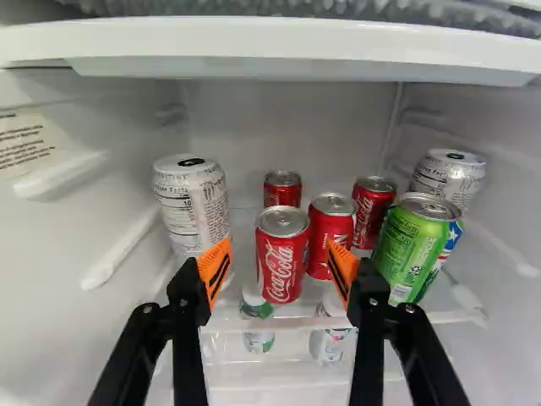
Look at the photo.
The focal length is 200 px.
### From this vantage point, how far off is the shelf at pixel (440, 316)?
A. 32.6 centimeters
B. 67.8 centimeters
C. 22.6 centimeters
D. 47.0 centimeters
C.

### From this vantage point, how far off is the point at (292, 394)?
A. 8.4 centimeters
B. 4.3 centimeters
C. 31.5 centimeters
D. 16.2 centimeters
C.

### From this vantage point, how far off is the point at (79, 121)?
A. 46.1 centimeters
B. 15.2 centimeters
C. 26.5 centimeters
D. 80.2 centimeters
B.

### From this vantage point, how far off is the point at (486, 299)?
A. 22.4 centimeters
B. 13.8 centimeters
A.

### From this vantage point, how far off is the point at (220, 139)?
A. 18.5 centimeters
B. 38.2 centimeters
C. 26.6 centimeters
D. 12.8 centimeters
B.

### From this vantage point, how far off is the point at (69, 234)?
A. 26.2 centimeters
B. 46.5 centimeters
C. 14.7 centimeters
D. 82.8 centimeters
C.

